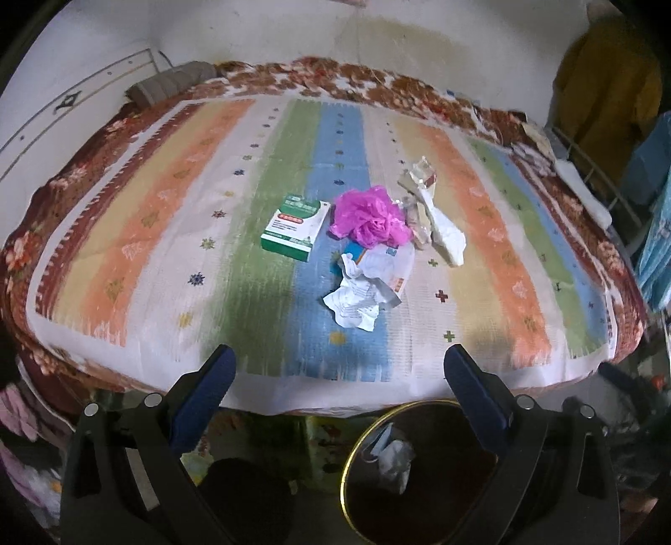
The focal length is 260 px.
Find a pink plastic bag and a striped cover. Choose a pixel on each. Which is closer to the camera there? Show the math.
Pink plastic bag: pixel (367, 216), depth ≈ 33.2 cm
Striped cover: pixel (154, 271), depth ≈ 29.6 cm
Compare the depths: 29.6 < 33.2
Closer to the camera: striped cover
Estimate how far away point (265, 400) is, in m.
0.255
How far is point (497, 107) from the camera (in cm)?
94.0
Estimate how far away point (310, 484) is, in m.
0.428
